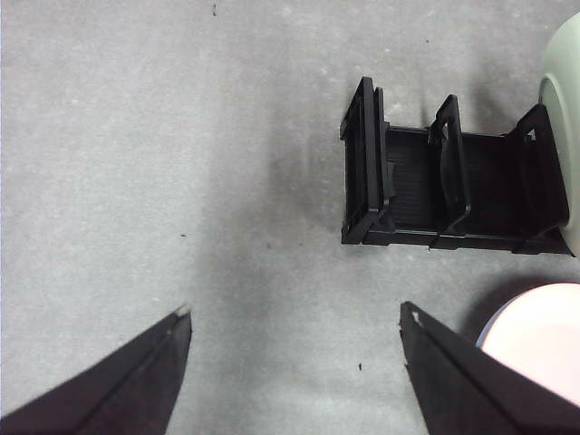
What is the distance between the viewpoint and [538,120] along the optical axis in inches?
13.80

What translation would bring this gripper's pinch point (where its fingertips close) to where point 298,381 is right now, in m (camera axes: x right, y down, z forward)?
(0.000, 0.099, 0.201)

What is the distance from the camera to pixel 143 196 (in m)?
0.36

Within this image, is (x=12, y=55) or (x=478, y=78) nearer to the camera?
(x=12, y=55)

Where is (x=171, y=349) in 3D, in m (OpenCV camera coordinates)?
(-0.032, 0.033, 0.105)

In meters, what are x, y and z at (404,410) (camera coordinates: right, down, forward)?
(0.085, 0.152, 0.327)

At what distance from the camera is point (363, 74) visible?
0.44 meters

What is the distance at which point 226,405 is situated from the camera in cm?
31.2

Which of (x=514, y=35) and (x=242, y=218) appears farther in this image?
(x=514, y=35)

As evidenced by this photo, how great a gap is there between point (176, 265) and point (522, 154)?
1.067ft

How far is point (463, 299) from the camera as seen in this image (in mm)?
366

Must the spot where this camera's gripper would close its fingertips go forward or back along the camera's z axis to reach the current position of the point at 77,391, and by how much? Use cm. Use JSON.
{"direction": "back", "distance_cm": 4.4}

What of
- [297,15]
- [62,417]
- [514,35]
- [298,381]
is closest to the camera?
[62,417]

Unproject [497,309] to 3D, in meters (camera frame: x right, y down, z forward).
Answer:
(0.177, 0.081, 0.367)

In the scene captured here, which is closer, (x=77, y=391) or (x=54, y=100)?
(x=77, y=391)

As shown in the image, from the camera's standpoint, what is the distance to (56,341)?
1.023 feet

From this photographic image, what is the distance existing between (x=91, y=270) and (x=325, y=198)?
8.14 inches

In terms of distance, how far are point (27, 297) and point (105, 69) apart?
0.22 meters

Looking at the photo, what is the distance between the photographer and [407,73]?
446mm

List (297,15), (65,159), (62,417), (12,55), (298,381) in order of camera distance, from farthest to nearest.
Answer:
(297,15)
(12,55)
(65,159)
(298,381)
(62,417)

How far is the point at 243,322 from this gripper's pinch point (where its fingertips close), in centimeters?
22.3

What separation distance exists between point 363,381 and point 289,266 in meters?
0.11

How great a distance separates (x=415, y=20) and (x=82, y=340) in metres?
0.47

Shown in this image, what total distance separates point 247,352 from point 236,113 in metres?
0.22

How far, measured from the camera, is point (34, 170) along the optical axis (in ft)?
1.17

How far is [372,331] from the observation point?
1.132 ft

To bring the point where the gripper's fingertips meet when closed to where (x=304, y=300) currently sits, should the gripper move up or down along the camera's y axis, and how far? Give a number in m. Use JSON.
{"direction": "down", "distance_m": 0.040}
